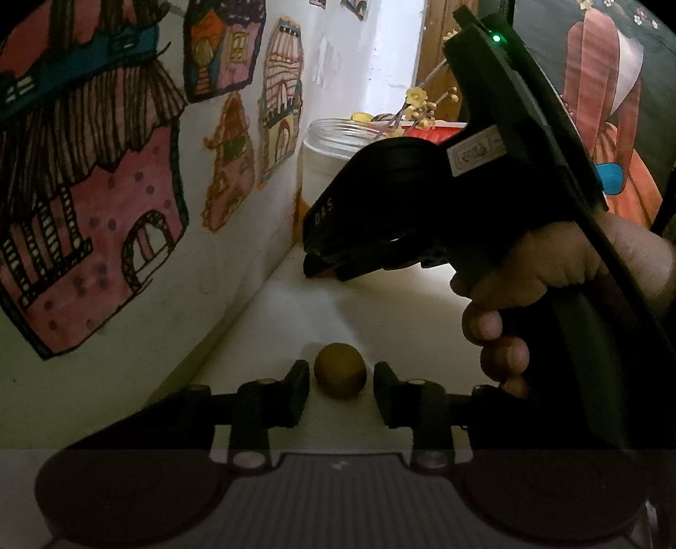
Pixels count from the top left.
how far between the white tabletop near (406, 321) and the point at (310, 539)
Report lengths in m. ~0.192 m
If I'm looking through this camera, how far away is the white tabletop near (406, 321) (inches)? 8.8 in from the camera.
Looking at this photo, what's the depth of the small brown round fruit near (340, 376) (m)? It's 0.154 m away.
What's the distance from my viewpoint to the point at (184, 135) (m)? Roughly 0.089 m.
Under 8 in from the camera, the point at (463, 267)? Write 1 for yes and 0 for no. 1
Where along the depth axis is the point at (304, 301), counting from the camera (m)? I'd say 0.222 m.
